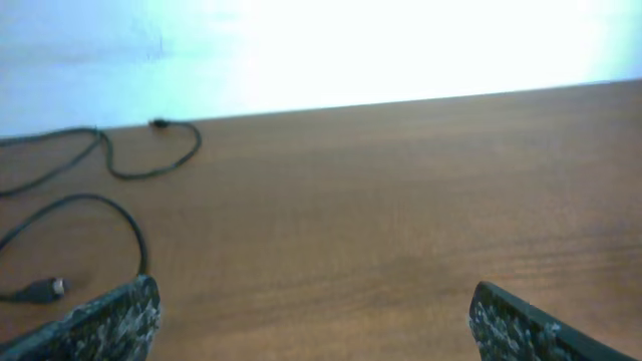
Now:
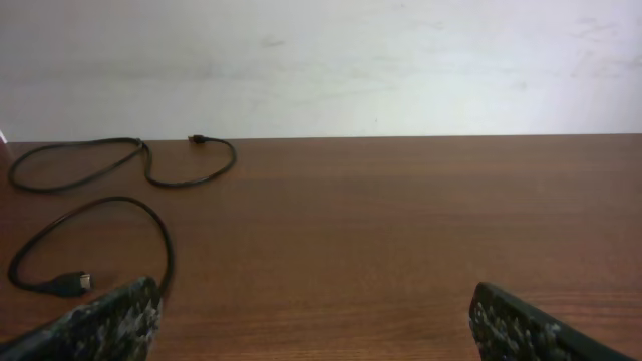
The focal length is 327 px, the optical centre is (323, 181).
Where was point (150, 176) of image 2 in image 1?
[113, 169]
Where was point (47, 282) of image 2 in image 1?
[18, 291]
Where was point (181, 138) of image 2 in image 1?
[141, 123]
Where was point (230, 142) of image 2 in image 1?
[193, 124]
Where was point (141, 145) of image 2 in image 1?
[99, 135]
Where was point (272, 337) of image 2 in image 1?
[250, 319]
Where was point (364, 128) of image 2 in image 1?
[328, 98]
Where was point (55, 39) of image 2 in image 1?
out of view
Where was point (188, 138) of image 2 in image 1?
[148, 123]
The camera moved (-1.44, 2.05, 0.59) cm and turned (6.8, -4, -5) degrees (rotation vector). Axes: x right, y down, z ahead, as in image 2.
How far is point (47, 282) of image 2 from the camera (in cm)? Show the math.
In image 1: (18, 291)
Lens distortion: small
With the camera's turn undone = (18, 291) rotated by (-6.8, 4, 5) degrees = (37, 302)
Parallax in y = 302 − 282 = 20 px
Pixels from centre = 302 − 181 = 121 px
Depth = (focal length × move down − pixels from centre × move ahead) / parallax = (327 × 2.05 − 121 × 0.59) / 20 = (670.35 − 71.39) / 20 = 598.96 / 20 = 29.9 cm
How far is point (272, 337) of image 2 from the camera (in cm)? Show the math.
In image 1: (250, 319)
Lens distortion: small
With the camera's turn undone = (250, 319) rotated by (-6.8, 4, 5) degrees = (256, 358)
Parallax in y = 358 − 337 = 21 px
Pixels from centre = 358 − 181 = 177 px
Depth = (focal length × move down − pixels from centre × move ahead) / parallax = (327 × 2.05 − 177 × 0.59) / 21 = (670.35 − 104.43) / 21 = 565.92 / 21 = 26.9 cm
